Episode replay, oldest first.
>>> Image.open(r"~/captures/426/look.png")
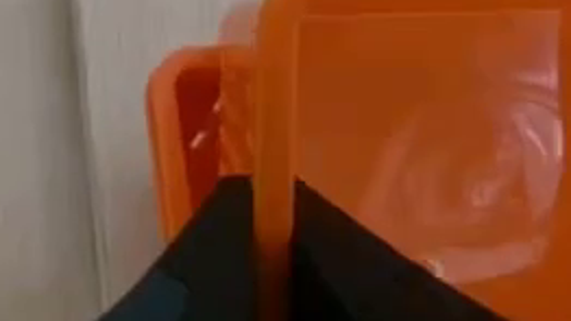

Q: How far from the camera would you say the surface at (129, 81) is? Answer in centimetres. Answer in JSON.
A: {"estimate_cm": 19.7}
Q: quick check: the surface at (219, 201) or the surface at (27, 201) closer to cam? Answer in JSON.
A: {"estimate": "surface at (219, 201)"}
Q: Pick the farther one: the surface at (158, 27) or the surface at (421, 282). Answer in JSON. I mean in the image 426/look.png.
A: {"estimate": "surface at (158, 27)"}
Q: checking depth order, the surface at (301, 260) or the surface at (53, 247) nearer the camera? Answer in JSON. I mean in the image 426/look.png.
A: {"estimate": "surface at (301, 260)"}
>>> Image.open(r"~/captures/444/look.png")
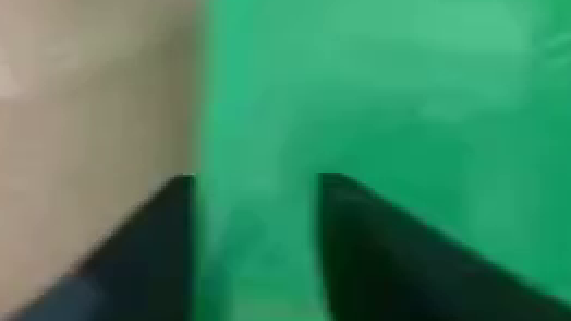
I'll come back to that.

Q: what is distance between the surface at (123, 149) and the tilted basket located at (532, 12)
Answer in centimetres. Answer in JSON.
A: {"estimate_cm": 12.3}
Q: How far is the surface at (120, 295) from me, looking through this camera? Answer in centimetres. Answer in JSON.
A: {"estimate_cm": 6.7}
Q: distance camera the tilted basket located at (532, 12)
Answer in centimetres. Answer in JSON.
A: {"estimate_cm": 20.7}
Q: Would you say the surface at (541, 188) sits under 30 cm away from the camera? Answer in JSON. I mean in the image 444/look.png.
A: {"estimate": true}
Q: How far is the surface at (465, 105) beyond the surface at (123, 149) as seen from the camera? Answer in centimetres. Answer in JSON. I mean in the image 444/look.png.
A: {"estimate_cm": 3.2}
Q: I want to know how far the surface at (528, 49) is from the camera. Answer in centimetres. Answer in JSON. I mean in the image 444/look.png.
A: {"estimate_cm": 20.5}
